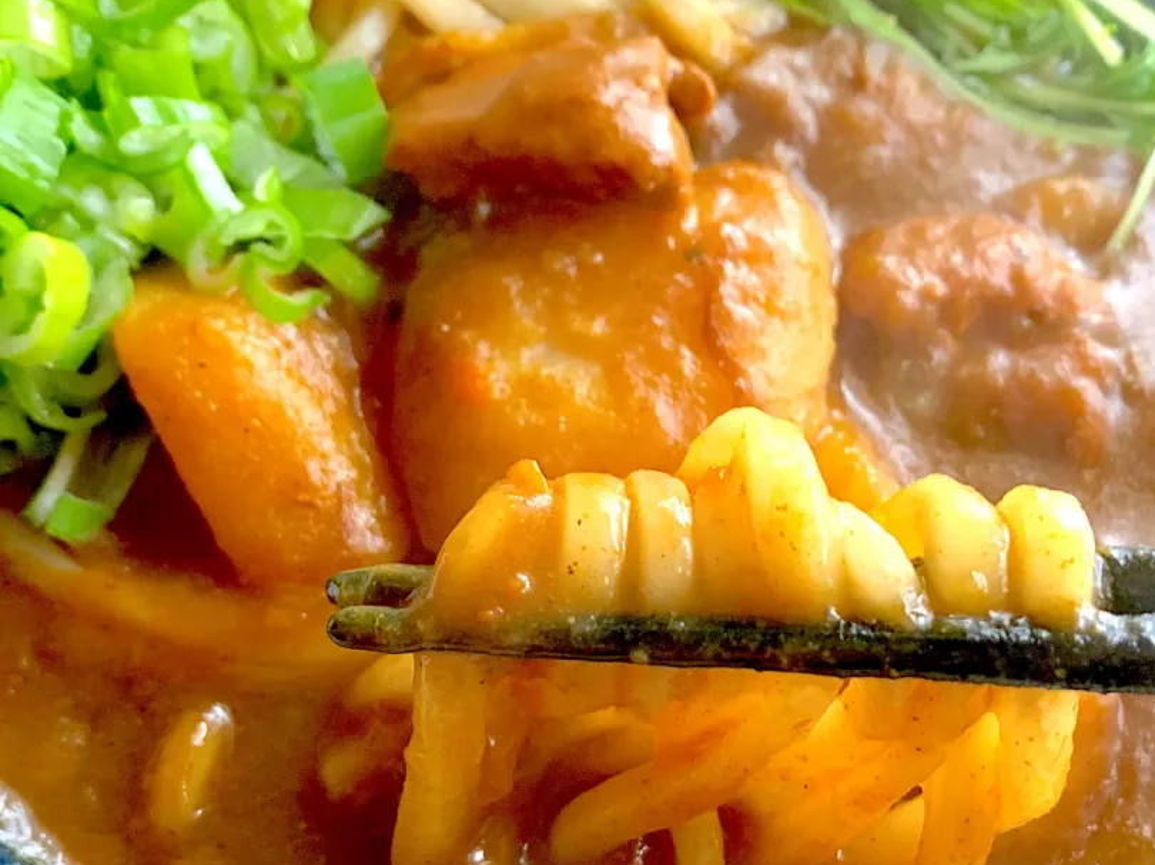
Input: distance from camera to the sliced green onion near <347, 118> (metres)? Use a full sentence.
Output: The sliced green onion near <347, 118> sits 0.22 m from the camera.
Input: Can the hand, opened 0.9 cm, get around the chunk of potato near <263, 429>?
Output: No
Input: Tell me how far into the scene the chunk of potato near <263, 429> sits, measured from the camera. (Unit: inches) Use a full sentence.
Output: In camera coordinates, the chunk of potato near <263, 429> has a depth of 8 in.
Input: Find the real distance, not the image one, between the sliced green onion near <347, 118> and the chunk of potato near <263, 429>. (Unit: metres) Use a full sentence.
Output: The chunk of potato near <263, 429> lies at a distance from the sliced green onion near <347, 118> of about 0.04 m.
